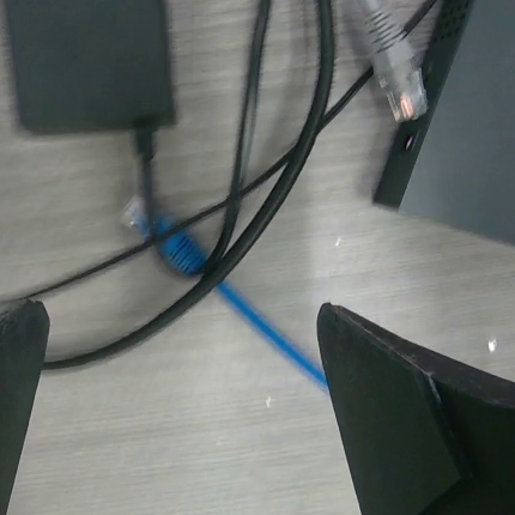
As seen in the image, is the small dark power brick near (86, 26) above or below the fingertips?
above
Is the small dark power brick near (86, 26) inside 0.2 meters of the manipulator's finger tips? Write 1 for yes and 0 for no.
1
